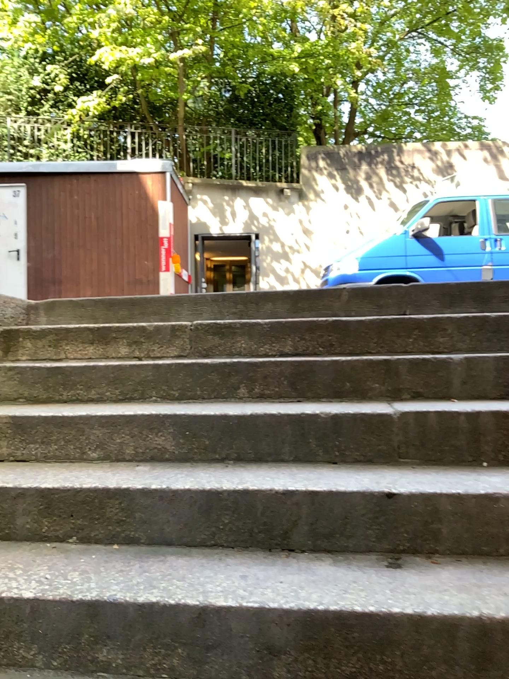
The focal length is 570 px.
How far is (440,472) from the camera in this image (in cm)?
168

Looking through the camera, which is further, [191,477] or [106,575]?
[191,477]

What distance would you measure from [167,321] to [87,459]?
2.96 feet

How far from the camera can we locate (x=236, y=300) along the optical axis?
9.32 feet

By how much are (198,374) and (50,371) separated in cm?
63

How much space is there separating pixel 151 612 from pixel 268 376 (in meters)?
1.12

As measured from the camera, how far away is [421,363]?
2146mm

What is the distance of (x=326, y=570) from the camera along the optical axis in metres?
1.38

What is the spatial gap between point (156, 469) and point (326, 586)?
71 centimetres

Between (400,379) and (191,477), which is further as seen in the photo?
(400,379)

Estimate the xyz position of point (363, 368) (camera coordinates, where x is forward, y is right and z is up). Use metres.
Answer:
(2.17, 0.41, -0.12)

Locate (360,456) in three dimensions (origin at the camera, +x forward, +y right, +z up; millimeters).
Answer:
(1822, 336, -380)

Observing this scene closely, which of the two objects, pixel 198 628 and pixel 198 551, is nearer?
pixel 198 628

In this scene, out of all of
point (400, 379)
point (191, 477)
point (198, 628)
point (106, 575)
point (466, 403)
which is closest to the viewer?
point (198, 628)

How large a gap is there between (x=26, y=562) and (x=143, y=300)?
159 cm

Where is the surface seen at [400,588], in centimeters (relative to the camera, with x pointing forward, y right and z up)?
(126, 32, -56)

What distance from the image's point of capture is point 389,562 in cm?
144

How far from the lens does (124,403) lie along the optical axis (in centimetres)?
218

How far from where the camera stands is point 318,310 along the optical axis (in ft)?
9.00

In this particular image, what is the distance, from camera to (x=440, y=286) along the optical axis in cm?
267

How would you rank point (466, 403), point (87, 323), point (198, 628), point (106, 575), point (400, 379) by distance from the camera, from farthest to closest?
point (87, 323) → point (400, 379) → point (466, 403) → point (106, 575) → point (198, 628)

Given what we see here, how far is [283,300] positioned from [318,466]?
123 centimetres

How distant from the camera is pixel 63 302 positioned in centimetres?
290
